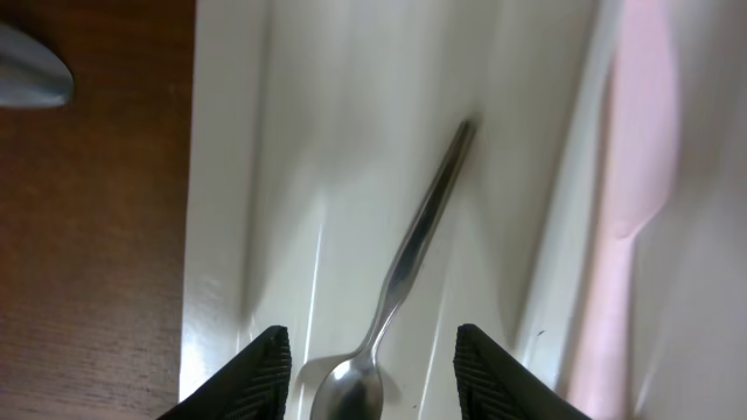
Would it be wrong to say the pale pink plastic knife seen at (639, 147) is in the right half of the picture? -> no
Measured horizontally, which is nearer the right border of the photo: the pale pink plastic knife seen at (639, 147) or the handle seen at (413, 249)? -> the pale pink plastic knife
